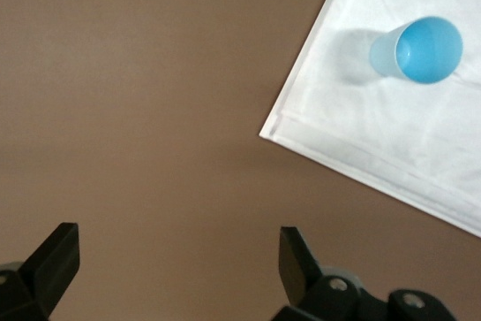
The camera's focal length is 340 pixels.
My fingers vs the blue cup at <421, 51>: how far apart, left to right?
11.5 in to the right.
8 in forward along the gripper axis — would that still leave it short of the blue cup at <421, 51>?
yes
Please report the distance between the fingertips and the cloth at <405, 137>.
It measures 16.9 in.
